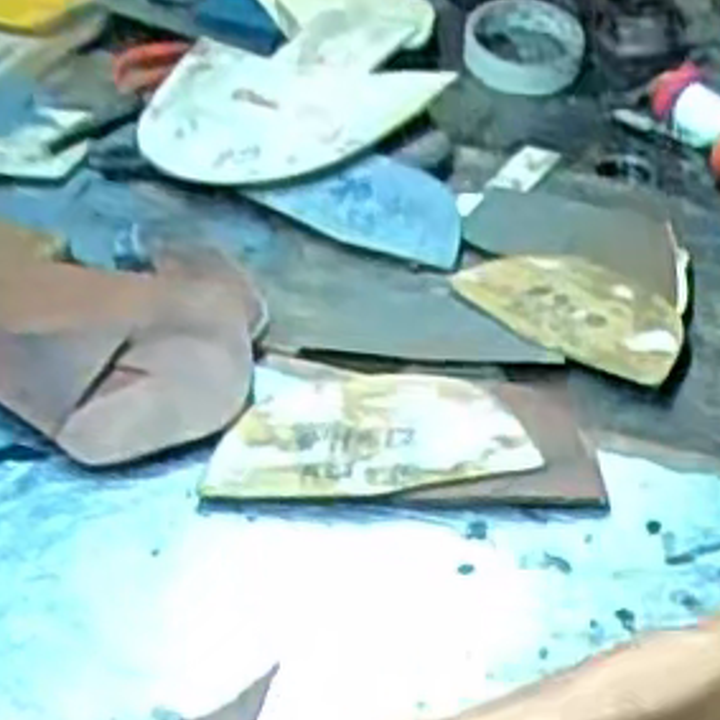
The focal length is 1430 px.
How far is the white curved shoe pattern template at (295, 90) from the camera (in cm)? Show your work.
Edge pixels: (135, 142), (453, 72)
Physical size ≈ 20.4 cm
Size in pixels = √((453 − 135)² + (142 − 72)²) = 326 px
Depth = focal length × physical size ÷ size in pixels = 1430 × 20.4 ÷ 326 = 89.5 cm
